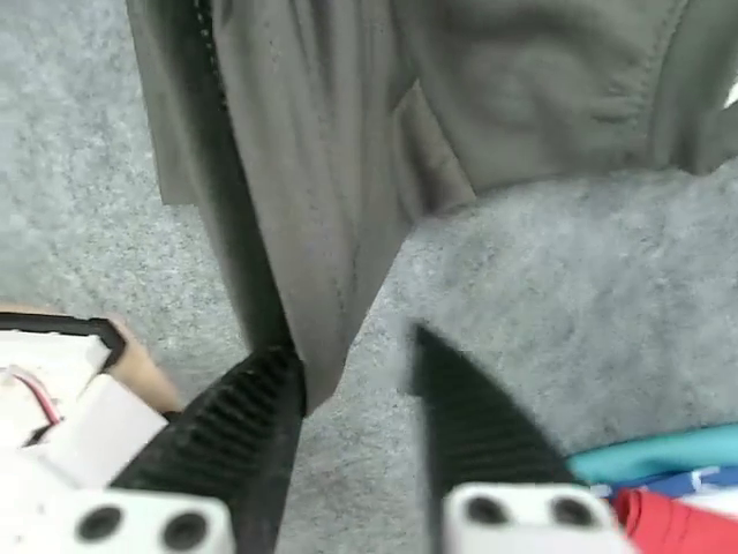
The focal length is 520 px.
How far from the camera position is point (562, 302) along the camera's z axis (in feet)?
0.679

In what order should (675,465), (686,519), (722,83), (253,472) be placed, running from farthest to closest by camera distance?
(675,465) > (686,519) > (722,83) > (253,472)

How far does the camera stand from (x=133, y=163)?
183 mm

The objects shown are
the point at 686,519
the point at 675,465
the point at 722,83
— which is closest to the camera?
the point at 722,83

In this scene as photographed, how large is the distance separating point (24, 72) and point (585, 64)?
181 millimetres

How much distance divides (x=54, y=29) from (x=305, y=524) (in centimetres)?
23.6

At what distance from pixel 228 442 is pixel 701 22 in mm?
180

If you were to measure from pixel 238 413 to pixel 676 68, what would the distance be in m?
0.168

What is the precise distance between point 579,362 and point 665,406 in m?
0.048

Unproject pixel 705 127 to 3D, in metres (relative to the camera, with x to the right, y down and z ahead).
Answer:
(0.113, -0.047, 0.173)

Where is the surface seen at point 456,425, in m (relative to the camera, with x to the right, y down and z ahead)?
(0.017, 0.029, 0.097)

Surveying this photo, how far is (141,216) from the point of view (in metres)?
0.191

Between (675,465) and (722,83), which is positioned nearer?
(722,83)

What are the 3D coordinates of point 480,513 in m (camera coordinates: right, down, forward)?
(0.017, 0.035, 0.075)

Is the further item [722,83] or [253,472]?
[722,83]

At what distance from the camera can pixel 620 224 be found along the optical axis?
0.630ft

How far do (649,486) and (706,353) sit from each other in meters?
0.062

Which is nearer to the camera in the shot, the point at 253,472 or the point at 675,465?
the point at 253,472

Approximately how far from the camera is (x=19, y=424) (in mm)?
209

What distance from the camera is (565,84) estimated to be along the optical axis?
0.173 m

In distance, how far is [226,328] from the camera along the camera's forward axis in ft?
0.698

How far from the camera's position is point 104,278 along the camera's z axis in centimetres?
20.3

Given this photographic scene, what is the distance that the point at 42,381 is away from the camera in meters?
0.207
